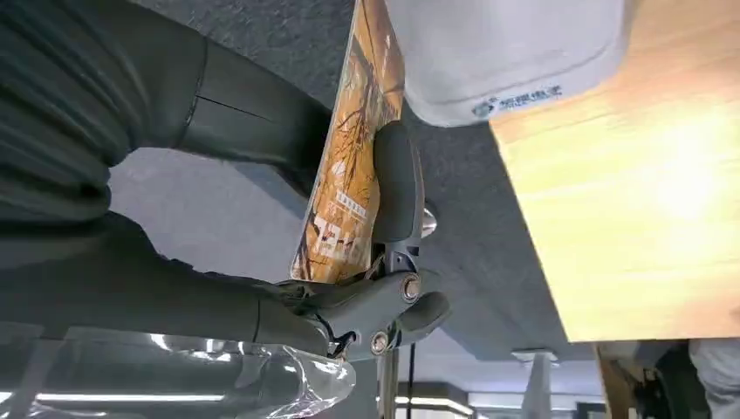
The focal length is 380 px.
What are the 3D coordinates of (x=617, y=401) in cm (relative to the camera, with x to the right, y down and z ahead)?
(123.0, 94.3, 186.4)

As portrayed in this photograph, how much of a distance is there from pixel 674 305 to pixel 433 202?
1196 millimetres

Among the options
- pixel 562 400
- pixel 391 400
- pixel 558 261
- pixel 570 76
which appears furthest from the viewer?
pixel 562 400

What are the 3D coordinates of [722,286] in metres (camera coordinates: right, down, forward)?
(0.319, 0.068, 0.339)

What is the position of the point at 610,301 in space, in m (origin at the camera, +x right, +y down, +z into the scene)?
(0.248, 0.093, 0.388)

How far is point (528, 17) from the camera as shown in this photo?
12.8 centimetres

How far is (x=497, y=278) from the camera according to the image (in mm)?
2107

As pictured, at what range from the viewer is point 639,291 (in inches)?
14.23

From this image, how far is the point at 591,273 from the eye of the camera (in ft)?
1.122

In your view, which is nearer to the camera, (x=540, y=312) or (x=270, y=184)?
(x=270, y=184)

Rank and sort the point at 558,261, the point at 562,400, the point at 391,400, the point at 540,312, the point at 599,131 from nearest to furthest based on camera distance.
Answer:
1. the point at 599,131
2. the point at 558,261
3. the point at 391,400
4. the point at 540,312
5. the point at 562,400

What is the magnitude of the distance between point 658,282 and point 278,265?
207.1cm

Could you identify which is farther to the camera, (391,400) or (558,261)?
(391,400)

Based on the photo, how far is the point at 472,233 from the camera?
1.737 meters

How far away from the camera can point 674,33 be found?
158 mm

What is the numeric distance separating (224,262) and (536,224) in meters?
2.237

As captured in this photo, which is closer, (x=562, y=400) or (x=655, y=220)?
(x=655, y=220)

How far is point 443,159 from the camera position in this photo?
1.342 m

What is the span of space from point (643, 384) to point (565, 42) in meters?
1.918

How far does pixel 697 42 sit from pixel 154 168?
174.0 cm

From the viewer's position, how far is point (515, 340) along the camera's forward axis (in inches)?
118.51

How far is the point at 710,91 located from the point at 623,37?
0.282 ft

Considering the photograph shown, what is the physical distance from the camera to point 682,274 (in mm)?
328
